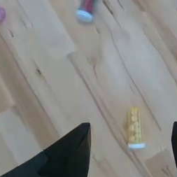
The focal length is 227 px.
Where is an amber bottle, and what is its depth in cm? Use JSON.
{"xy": [133, 127], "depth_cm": 36.5}
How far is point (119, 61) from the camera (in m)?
0.374
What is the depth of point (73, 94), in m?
0.369
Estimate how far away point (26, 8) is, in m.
0.375
